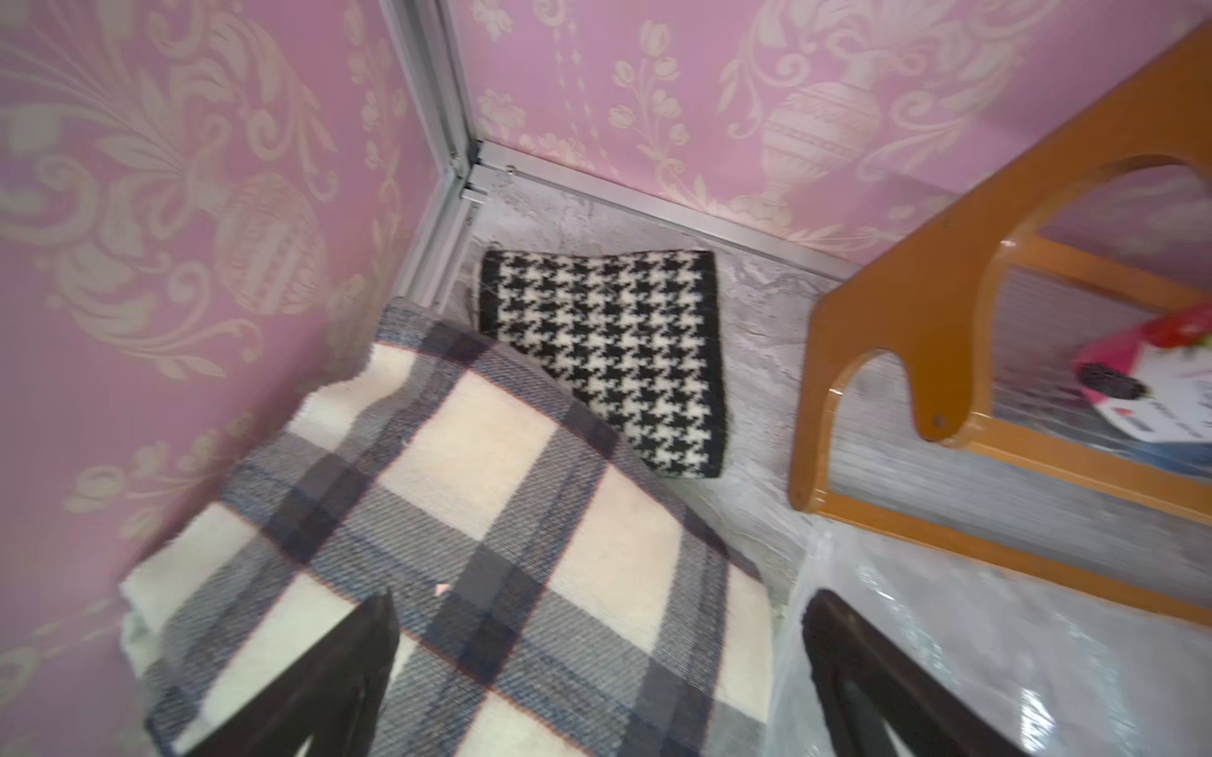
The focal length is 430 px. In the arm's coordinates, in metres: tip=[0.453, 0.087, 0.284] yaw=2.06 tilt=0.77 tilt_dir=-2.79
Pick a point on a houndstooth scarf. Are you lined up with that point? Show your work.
Houndstooth scarf: pixel (604, 348)
Spot straight below the gripper: (564, 546)
Gap right in the picture ≈ 0.032 m
Gap up in the picture ≈ 0.137 m
Picture right, in the arm's axes = (cos(yaw), sin(yaw)) = (cos(2.06), sin(2.06)) = (-0.470, 0.883)
Picture up, in the arm's axes = (-sin(yaw), cos(yaw)) = (-0.883, -0.470)
Move = gap right × picture right + gap up × picture up = 0.032 × (-0.470, 0.883) + 0.137 × (-0.883, -0.470) = (-0.136, -0.036) m
Target = tip + move = (0.453, 0.087) + (-0.136, -0.036) = (0.317, 0.051) m
Length of the move = √((-0.136)² + (-0.036)²) = 0.141 m
Lined up (within 0.02 m)? 0.141 ≥ 0.02, so no
